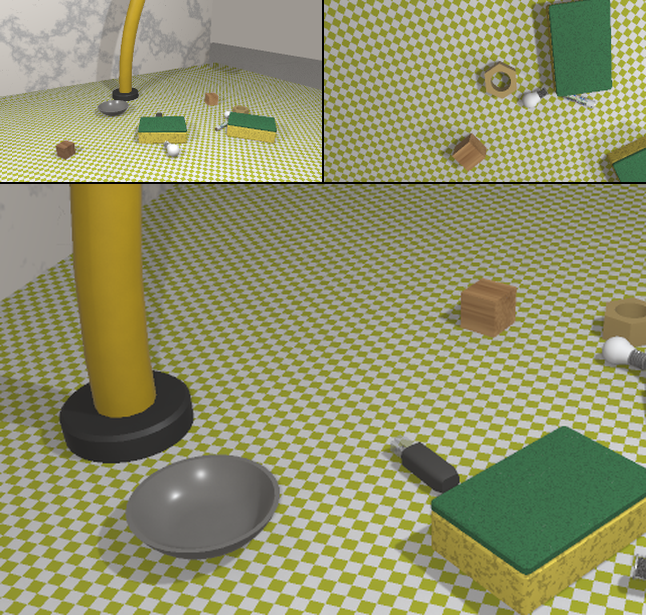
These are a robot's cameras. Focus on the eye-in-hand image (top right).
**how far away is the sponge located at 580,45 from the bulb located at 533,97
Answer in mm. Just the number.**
85

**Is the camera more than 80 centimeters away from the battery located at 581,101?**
no

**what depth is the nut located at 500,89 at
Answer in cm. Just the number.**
40.8

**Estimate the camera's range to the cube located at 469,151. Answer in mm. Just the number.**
412

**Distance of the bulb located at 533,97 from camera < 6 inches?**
no

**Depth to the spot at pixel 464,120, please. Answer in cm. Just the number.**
43.5

